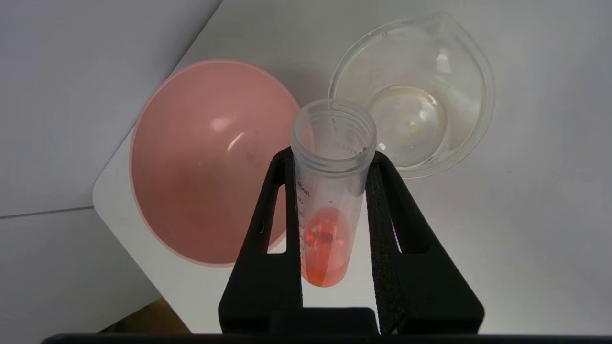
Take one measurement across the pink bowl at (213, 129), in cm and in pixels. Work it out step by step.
Physical span ≈ 14.9 cm
Edge pixels: (162, 242), (246, 63)
Span in pixels = √((246 - 162)² + (242 - 63)²) = 198 px
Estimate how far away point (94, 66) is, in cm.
25.4
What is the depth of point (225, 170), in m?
0.295
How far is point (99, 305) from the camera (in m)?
0.570
